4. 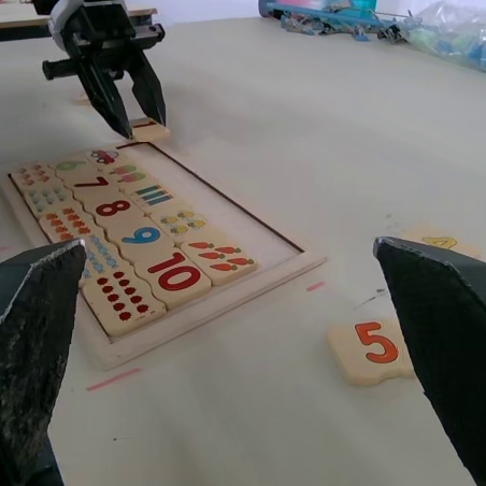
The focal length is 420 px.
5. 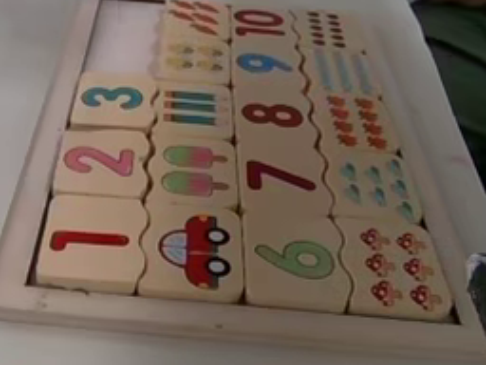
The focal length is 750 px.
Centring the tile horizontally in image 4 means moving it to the right.
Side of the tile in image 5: left.
